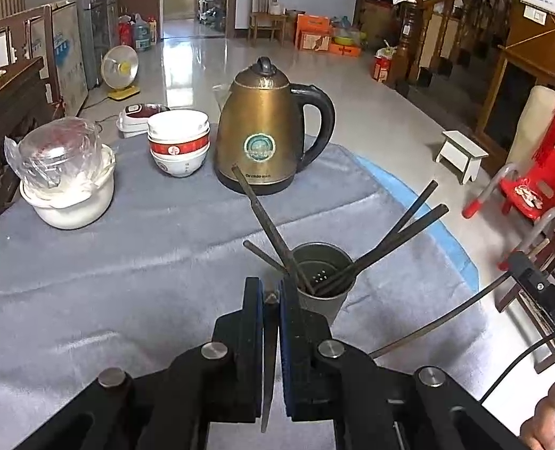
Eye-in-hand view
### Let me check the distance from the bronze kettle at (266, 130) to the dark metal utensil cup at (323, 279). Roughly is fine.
26 cm

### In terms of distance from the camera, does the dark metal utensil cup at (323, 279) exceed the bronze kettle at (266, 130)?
nope

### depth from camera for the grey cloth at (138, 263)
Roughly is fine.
45 cm

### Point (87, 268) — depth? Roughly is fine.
43 cm

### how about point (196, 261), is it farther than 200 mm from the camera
yep

